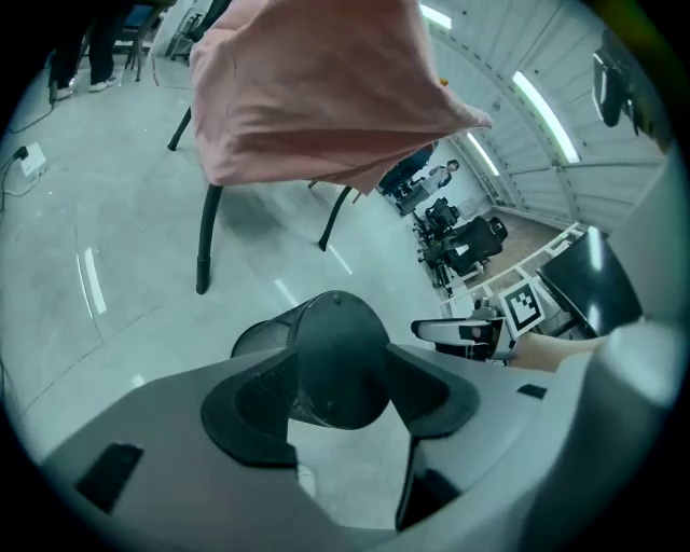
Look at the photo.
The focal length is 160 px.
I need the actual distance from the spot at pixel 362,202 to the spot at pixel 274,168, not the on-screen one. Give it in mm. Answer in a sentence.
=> The estimated distance from the spot at pixel 274,168 to the spot at pixel 362,202 is 1460 millimetres.
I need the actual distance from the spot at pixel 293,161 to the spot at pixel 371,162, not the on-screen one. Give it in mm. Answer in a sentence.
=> The estimated distance from the spot at pixel 371,162 to the spot at pixel 293,161 is 198 millimetres.
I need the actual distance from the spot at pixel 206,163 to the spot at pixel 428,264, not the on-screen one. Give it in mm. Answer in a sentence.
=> The estimated distance from the spot at pixel 428,264 to the spot at pixel 206,163 is 2691 millimetres.
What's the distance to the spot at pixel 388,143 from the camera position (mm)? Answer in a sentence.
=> The spot at pixel 388,143 sits 301 millimetres from the camera.
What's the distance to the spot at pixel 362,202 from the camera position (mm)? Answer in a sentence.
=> From the viewpoint of this photo, the spot at pixel 362,202 is 1575 millimetres away.
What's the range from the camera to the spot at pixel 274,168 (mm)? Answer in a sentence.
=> The estimated depth of the spot at pixel 274,168 from the camera is 249 millimetres.
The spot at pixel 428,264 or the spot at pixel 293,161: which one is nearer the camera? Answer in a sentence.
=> Of the spot at pixel 428,264 and the spot at pixel 293,161, the shallower in depth is the spot at pixel 293,161.
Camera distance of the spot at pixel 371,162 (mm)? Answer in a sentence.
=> The range from the camera to the spot at pixel 371,162 is 354 millimetres.
